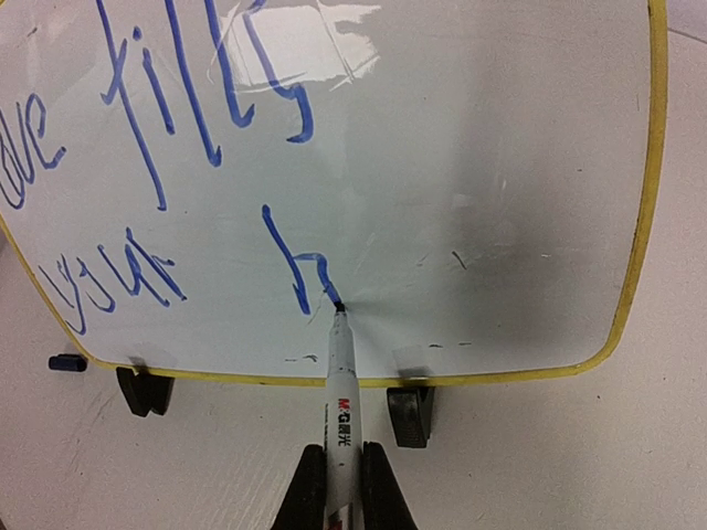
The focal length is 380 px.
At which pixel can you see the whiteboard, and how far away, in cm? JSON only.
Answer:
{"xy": [497, 166], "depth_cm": 10.2}

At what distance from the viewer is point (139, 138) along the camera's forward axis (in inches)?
4.55

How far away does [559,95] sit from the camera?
8.6cm

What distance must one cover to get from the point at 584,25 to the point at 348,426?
126mm

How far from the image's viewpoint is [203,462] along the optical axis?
185 millimetres

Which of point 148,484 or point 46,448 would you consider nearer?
point 148,484

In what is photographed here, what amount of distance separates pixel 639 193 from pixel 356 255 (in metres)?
0.10

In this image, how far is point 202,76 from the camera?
10.1 centimetres

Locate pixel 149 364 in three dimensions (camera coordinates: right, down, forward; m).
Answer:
(-0.114, 0.057, 0.197)

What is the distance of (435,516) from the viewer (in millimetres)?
146

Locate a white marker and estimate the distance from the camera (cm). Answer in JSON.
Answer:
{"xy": [340, 403], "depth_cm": 10.2}

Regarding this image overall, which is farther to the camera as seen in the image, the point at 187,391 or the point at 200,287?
the point at 187,391

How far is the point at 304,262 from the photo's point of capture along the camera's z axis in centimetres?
13.4

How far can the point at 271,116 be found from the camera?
0.11 m

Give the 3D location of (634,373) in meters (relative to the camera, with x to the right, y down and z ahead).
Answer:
(0.145, 0.053, 0.148)

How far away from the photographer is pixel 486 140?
0.323 feet

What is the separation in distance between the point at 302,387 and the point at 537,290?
0.13 metres

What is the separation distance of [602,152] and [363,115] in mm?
72
